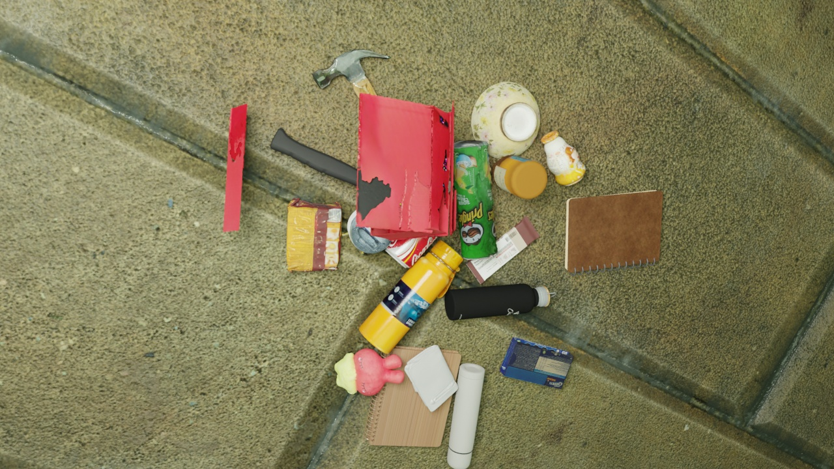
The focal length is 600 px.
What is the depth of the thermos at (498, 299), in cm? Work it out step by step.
Edge pixels: (444, 303), (552, 293)
Actual span across the view ≈ 21.9 cm
Span in the image = √((552 − 444)² + (303 − 293)²) = 108 px
Distance = focal length × actual span / span in the image = 600 × 21.9 / 108 = 121.7 cm
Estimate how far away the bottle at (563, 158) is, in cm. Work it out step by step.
Edge pixels: (545, 134), (577, 182)
Actual span across the view ≈ 11.4 cm
Span in the image = √((577 − 545)² + (182 − 134)²) = 58 px
Distance = focal length × actual span / span in the image = 600 × 11.4 / 58 = 117.9 cm
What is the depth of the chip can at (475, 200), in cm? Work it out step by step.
Edge pixels: (469, 140), (478, 258)
Actual span across the view ≈ 22.6 cm
Span in the image = √((478 − 469)² + (258 − 140)²) = 118 px
Distance = focal length × actual span / span in the image = 600 × 22.6 / 118 = 114.9 cm
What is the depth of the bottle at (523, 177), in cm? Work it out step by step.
Edge pixels: (493, 177), (547, 177)
Actual span across the view ≈ 10.1 cm
Span in the image = 547 − 493 = 54 px
Distance = focal length × actual span / span in the image = 600 × 10.1 / 54 = 112.2 cm
